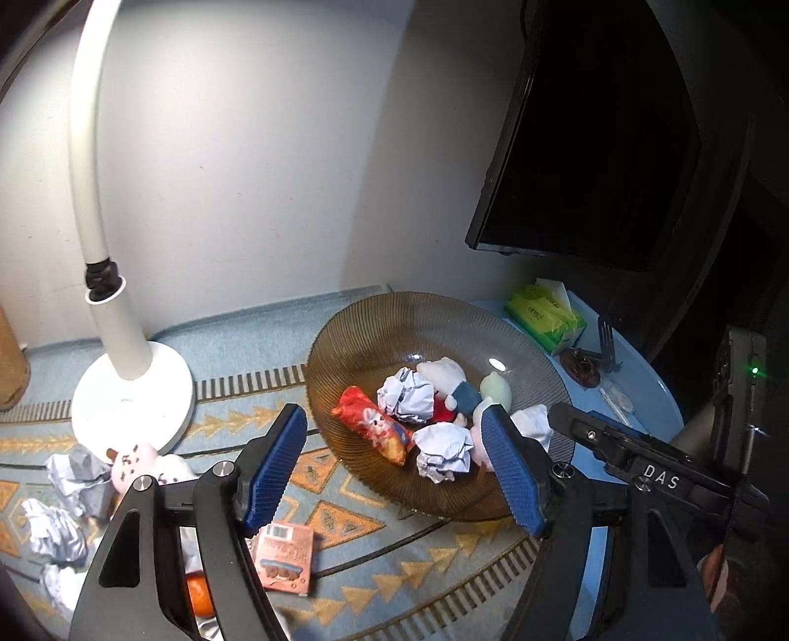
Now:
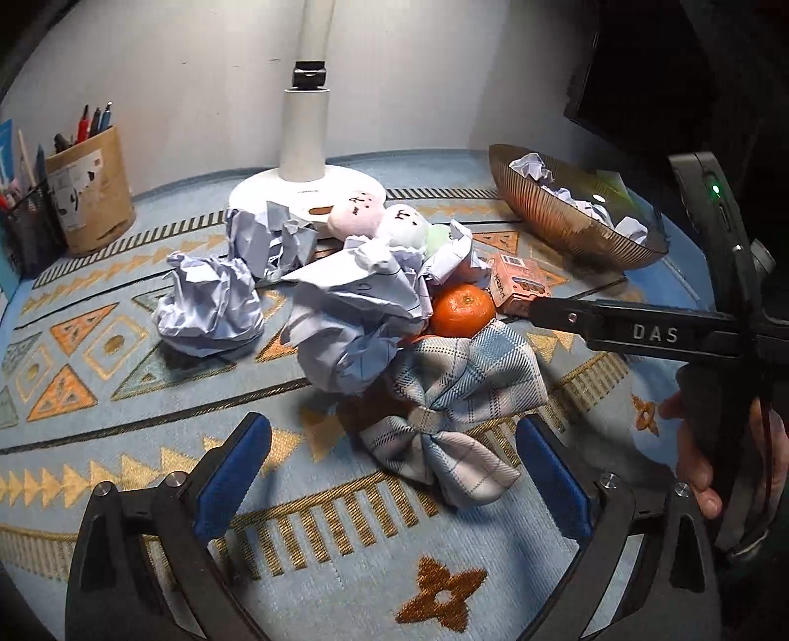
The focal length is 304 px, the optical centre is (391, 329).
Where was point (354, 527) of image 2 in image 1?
out of view
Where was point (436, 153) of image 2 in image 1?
[295, 304]
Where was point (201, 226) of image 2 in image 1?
[61, 416]
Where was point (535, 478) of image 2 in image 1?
on the gripper
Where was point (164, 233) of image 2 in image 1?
[42, 414]
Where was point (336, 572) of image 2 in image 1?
out of view
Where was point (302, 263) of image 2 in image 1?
[96, 513]
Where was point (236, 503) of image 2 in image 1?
on the gripper
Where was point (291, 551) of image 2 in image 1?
out of view
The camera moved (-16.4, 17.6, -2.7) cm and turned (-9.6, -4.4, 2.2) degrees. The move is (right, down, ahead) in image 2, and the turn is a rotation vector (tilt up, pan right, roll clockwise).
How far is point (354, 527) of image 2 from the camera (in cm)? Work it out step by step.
Match in image 1: out of view, so can't triangulate
Depth by eye ≈ 10.9 cm
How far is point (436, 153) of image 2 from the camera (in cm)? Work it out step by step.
Match in image 1: (295, 304)
Lens distortion: too large to triangulate
Depth by eye ≈ 39.9 cm
